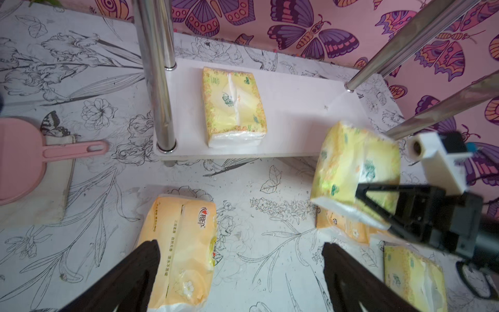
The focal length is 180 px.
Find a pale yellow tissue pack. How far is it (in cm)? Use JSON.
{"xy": [236, 121], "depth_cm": 27.0}
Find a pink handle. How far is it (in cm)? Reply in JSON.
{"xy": [54, 153], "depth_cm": 27.2}
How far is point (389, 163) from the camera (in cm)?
25.5
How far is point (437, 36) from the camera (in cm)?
57.2
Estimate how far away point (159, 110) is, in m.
0.187
